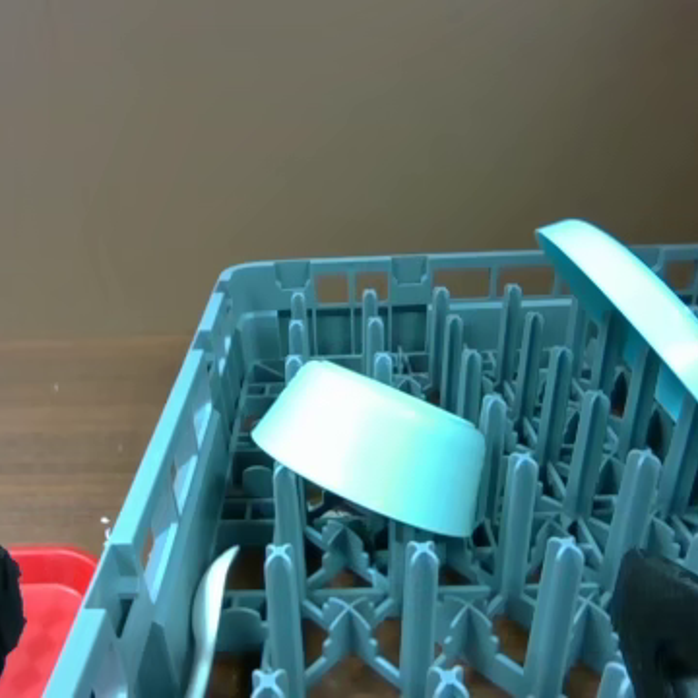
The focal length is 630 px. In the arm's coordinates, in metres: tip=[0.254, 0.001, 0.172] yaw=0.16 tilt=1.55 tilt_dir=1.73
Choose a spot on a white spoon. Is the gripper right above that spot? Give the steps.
White spoon: at (210, 605)
Where the gripper would land: below the image
Gap right in the image ≈ -0.051 m
Gap up in the image ≈ 0.127 m
Image right, in the arm's axes = (cos(yaw), sin(yaw)) = (cos(0.16), sin(0.16)) = (0.987, 0.159)
Image up, in the arm's axes = (-sin(yaw), cos(yaw)) = (-0.159, 0.987)
Move = gap right * image right + gap up * image up = -0.051 * (0.987, 0.159) + 0.127 * (-0.159, 0.987) = (-0.071, 0.117) m
Target = tip + move = (0.254, 0.001) + (-0.071, 0.117) = (0.183, 0.118) m
Distance to move = sqrt((-0.071)^2 + 0.117^2) = 0.137 m
Lined up (within 0.02 m)? 0.137 >= 0.02, so no
